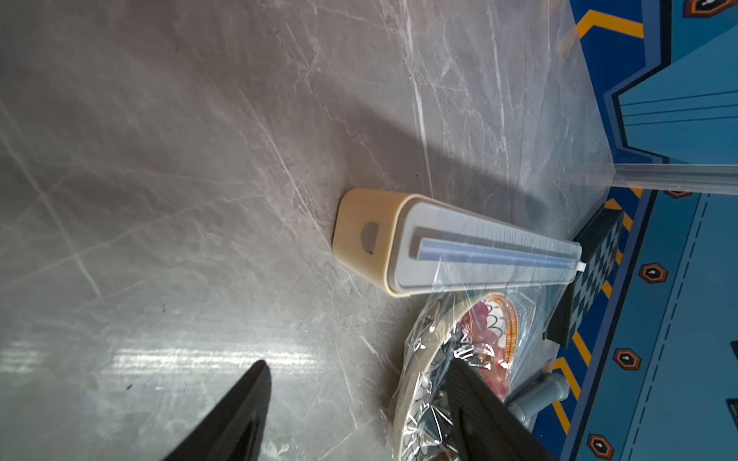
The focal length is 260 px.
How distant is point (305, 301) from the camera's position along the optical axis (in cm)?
17.5

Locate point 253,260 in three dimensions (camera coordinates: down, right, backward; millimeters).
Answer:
(18, -62, -149)

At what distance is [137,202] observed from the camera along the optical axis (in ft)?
0.374

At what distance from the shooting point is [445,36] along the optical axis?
0.680 feet

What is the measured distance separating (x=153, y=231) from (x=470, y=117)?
0.258 meters

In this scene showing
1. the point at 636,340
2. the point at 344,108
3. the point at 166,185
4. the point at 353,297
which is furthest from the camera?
the point at 636,340

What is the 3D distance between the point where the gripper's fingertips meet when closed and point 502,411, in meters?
0.046

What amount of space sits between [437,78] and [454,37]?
0.119 ft

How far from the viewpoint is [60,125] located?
97 millimetres

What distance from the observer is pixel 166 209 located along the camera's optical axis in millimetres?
121

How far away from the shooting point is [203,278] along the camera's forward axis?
0.135 m

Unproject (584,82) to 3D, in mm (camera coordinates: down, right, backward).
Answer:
(-213, 352, -407)

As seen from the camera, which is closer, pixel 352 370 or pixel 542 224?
pixel 352 370

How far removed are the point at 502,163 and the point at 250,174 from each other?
0.280 m

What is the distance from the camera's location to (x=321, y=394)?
0.198 meters

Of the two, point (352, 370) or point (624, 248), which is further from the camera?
point (624, 248)

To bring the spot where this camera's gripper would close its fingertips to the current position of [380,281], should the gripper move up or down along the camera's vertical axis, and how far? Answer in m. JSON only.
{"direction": "up", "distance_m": 0.023}

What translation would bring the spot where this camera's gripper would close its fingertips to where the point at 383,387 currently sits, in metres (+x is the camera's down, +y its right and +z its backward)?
(0.091, 0.021, -0.147)

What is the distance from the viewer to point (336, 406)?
0.210 m

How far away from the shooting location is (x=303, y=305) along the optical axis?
174mm

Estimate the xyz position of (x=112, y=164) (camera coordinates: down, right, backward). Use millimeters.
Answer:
(-24, -103, -107)

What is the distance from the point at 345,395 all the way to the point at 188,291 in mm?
149

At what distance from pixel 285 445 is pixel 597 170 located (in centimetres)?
70.3

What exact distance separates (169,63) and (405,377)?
0.240 metres

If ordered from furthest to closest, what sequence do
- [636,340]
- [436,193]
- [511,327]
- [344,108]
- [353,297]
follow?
[636,340] > [511,327] > [436,193] > [353,297] > [344,108]

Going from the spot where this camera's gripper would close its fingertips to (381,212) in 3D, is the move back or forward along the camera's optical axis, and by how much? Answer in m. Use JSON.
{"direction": "forward", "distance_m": 0.045}
